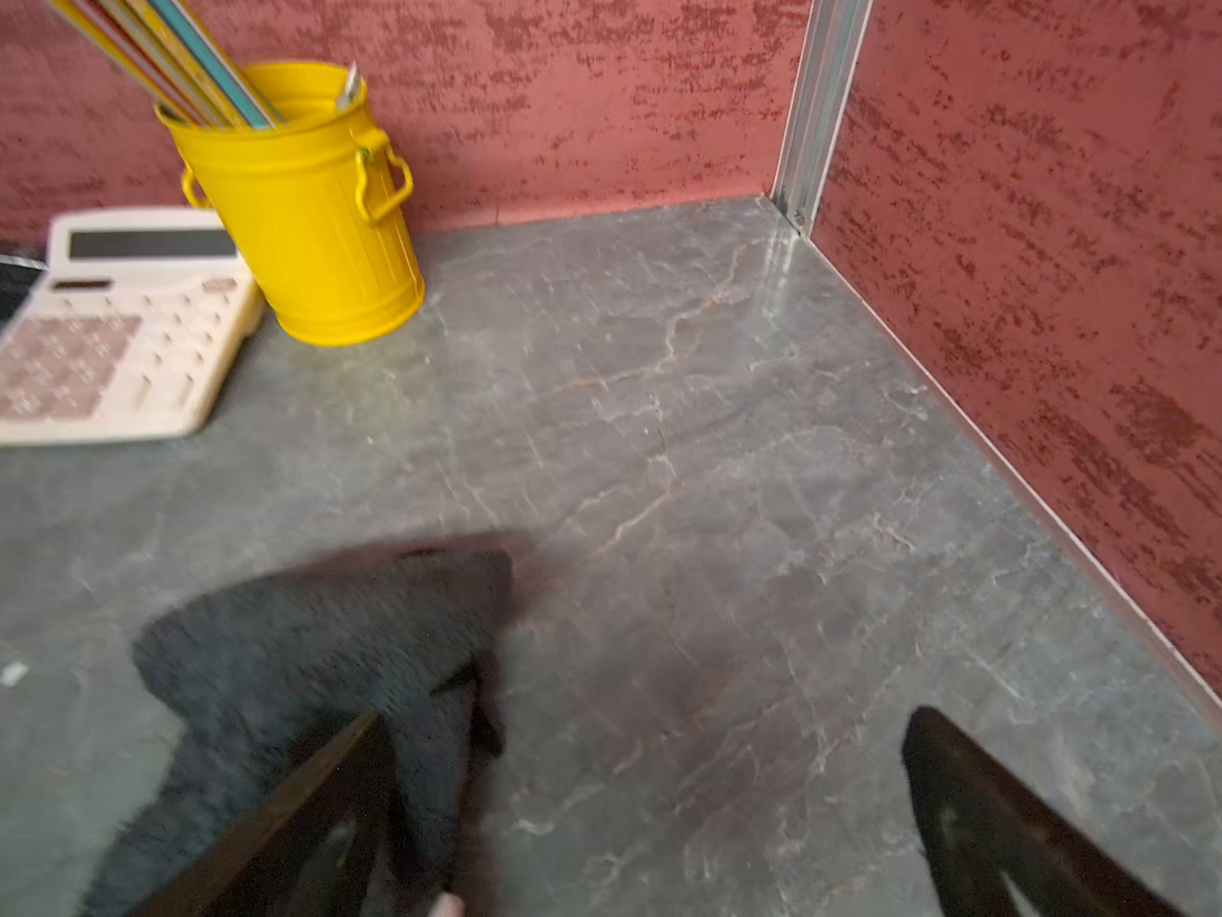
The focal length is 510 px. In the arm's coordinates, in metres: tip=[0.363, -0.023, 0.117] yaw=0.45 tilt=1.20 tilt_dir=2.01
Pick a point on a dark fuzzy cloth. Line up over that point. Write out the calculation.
Dark fuzzy cloth: pixel (294, 651)
Where the gripper would land: (645, 841)
Gap right in the image ≈ -0.101 m
Gap up in the image ≈ 0.032 m
Image right, in the arm's axes = (cos(yaw), sin(yaw)) = (cos(0.45), sin(0.45)) = (0.900, 0.435)
Image up, in the arm's axes = (-sin(yaw), cos(yaw)) = (-0.435, 0.900)
Move = gap right × image right + gap up × image up = -0.101 × (0.900, 0.435) + 0.032 × (-0.435, 0.900) = (-0.105, -0.015) m
Target = tip + move = (0.363, -0.023) + (-0.105, -0.015) = (0.258, -0.038) m
Distance to move = √((-0.105)² + (-0.015)²) = 0.106 m
Lined up already (within 0.02 m)? 0.106 ≥ 0.02, so no
